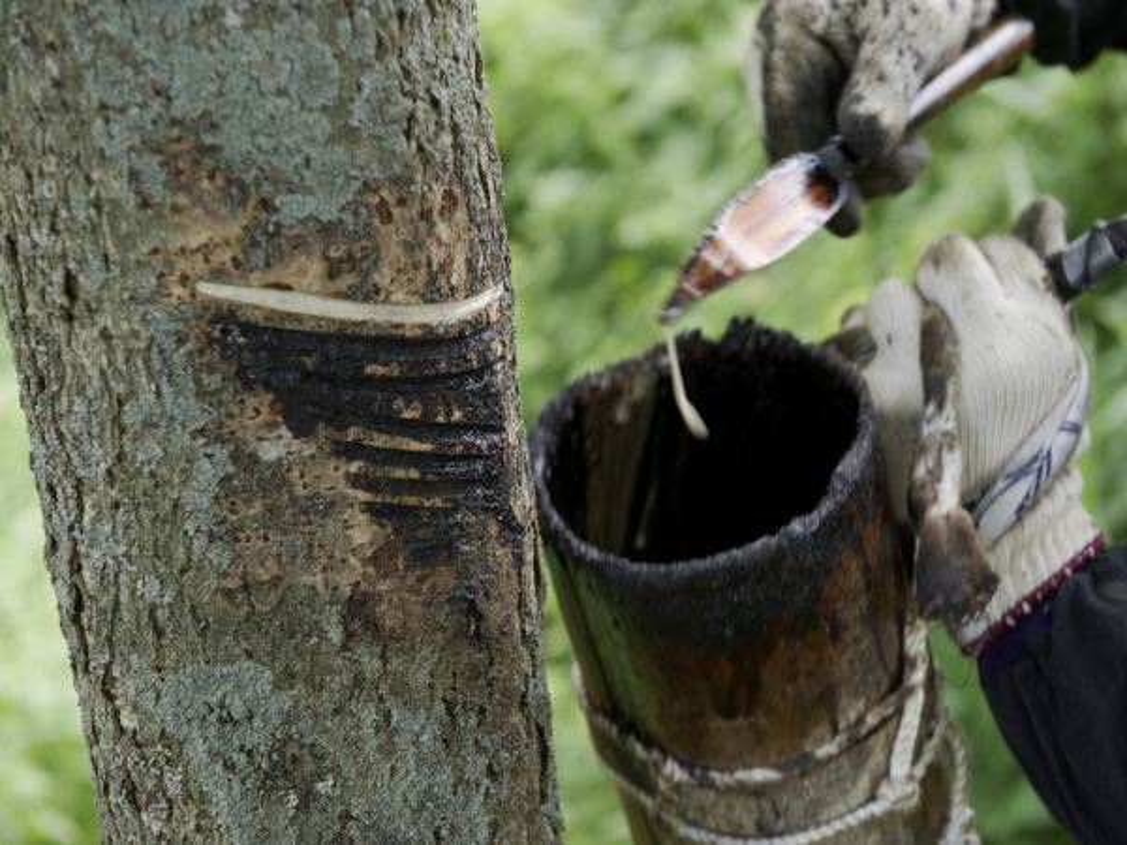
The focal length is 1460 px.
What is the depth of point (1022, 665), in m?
0.455
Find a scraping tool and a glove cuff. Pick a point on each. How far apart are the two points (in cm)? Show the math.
Scraping tool: at (823, 181), depth ≈ 49.1 cm
Glove cuff: at (1035, 560), depth ≈ 46.0 cm
Difference across the image ≈ 13.9 cm
Depth difference = 49.1 − 46.0 = 3.1 cm
Straight-line distance = √(difference across the image² + depth difference²) = √(13.9² + 3.1²) = 14.2 cm
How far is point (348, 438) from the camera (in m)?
0.363
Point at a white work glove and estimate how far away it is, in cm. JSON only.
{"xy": [996, 404], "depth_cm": 45.8}
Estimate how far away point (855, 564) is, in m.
0.418
